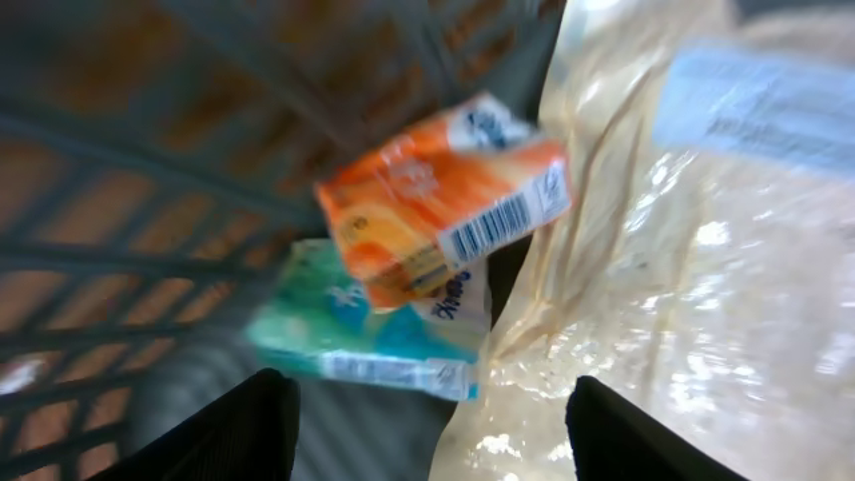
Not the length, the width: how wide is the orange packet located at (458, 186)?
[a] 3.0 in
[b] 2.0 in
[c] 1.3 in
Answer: b
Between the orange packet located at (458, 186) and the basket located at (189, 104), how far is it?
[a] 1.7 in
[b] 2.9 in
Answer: b
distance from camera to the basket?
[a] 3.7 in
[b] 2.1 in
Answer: a
